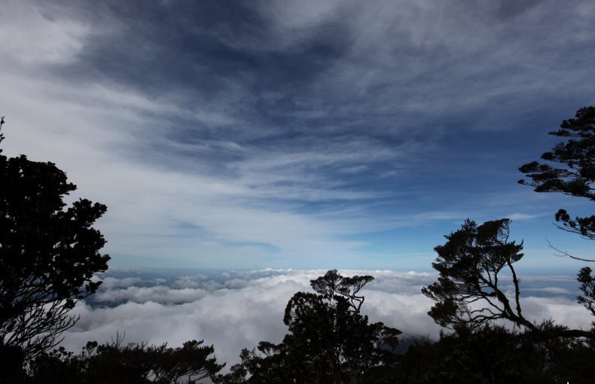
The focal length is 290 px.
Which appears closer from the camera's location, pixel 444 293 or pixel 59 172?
pixel 59 172

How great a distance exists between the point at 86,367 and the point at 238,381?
81.3 ft

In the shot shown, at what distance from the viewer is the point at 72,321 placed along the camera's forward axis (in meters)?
9.80

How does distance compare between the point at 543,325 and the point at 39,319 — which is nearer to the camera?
the point at 39,319

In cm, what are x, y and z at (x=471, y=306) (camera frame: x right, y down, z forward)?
(1190, 786, 2043)

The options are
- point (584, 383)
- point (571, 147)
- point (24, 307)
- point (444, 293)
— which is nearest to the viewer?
point (24, 307)

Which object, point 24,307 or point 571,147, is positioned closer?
point 24,307

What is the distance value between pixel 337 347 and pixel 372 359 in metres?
2.71

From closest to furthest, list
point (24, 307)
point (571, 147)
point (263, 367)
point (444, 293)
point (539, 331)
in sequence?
point (24, 307) → point (571, 147) → point (539, 331) → point (444, 293) → point (263, 367)

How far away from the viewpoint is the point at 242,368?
124 feet

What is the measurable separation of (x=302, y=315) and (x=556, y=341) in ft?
54.5

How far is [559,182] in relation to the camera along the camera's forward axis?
14.1 meters

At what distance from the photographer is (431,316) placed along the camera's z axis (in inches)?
839

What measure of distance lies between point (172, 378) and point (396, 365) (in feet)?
62.9

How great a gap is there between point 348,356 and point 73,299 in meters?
12.1

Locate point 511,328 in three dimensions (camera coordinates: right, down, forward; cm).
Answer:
(1411, 898, 1970)

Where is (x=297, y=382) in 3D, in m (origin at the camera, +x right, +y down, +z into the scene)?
(0.01, 9.64, 14.96)

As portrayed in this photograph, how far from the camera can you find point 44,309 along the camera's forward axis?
9.20 m

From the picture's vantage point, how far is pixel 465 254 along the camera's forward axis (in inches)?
817

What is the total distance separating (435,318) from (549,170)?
11.8 m

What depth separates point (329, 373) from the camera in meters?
14.6

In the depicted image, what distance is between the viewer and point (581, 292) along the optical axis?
55.9ft

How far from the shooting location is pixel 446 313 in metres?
20.1
